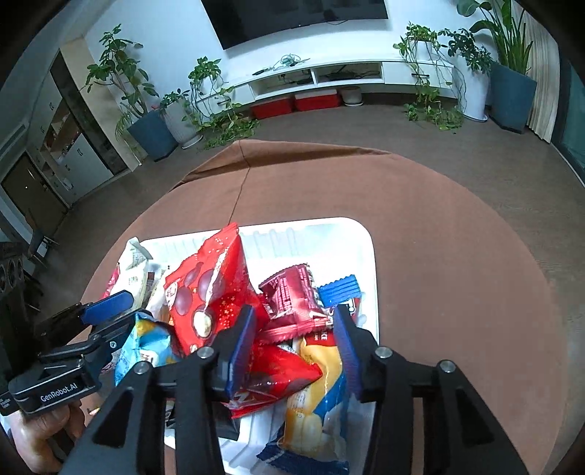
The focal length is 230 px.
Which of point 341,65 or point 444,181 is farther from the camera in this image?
point 341,65

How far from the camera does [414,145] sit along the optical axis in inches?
39.68

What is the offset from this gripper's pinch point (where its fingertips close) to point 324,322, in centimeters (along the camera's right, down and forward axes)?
(1.8, 0.5, 0.0)

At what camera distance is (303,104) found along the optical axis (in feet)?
4.996

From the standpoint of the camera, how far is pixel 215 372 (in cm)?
6.9

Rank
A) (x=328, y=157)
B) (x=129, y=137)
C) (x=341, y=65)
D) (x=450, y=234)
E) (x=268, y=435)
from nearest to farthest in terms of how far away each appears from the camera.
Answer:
1. (x=268, y=435)
2. (x=450, y=234)
3. (x=328, y=157)
4. (x=341, y=65)
5. (x=129, y=137)

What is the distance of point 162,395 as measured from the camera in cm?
5.9

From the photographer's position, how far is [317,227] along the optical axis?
17.8 centimetres

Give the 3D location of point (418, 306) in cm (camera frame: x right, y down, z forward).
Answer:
(9.0, 3.9, 14.2)

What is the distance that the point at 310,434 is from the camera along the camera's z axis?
0.094 m

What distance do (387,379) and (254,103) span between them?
200.0cm

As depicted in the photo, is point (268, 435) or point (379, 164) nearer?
point (268, 435)

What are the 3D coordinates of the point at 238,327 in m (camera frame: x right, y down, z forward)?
(-0.024, 0.033, 0.095)

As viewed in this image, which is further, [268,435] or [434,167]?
[434,167]

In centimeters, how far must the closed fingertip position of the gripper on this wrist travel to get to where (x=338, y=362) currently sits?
3.8

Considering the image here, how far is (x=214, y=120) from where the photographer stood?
64.26 inches

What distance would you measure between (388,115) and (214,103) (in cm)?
139.7

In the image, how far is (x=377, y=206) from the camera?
0.205 meters

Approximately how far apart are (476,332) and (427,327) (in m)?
0.042

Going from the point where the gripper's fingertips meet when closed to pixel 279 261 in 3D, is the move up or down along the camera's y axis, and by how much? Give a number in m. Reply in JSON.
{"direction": "up", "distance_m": 0.029}

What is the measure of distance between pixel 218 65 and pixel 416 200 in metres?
2.136

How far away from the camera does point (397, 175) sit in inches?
8.77

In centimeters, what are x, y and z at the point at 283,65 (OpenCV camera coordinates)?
(-7.6, -146.8, 130.6)

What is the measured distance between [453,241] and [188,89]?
229.2 cm

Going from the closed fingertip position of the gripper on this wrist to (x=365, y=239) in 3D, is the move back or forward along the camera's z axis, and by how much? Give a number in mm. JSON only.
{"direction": "forward", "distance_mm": 27}

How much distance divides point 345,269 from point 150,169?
8.373 feet

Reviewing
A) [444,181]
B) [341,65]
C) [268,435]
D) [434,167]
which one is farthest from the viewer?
[341,65]
